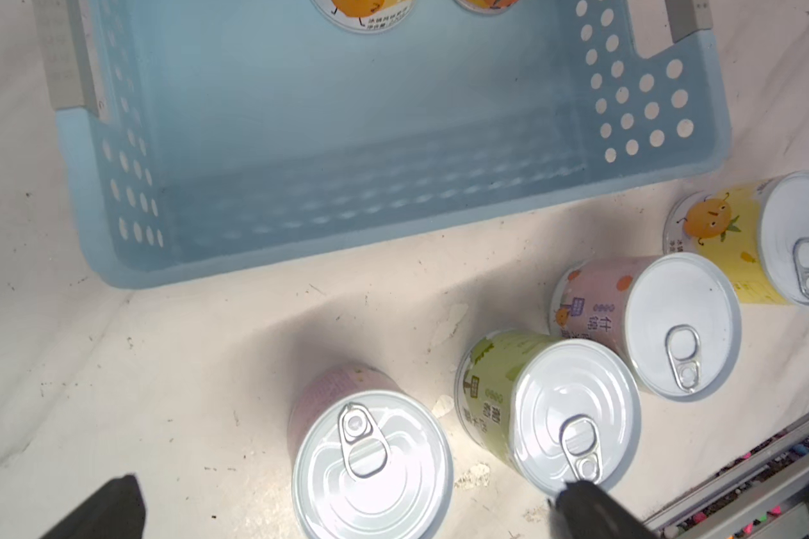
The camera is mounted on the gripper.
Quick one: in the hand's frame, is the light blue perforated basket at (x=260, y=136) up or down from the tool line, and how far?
3.5cm up
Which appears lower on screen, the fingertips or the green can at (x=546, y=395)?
The fingertips
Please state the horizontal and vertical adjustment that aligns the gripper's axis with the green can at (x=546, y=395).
9.5cm right, 6.5cm down
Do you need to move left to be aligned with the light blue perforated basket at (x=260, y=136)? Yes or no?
Yes
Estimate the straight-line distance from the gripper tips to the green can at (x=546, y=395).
15.3cm
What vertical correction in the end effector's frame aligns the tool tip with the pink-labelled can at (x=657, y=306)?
3.6cm down
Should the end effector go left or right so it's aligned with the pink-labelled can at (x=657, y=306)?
Right
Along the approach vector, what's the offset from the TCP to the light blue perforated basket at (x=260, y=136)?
19.1cm
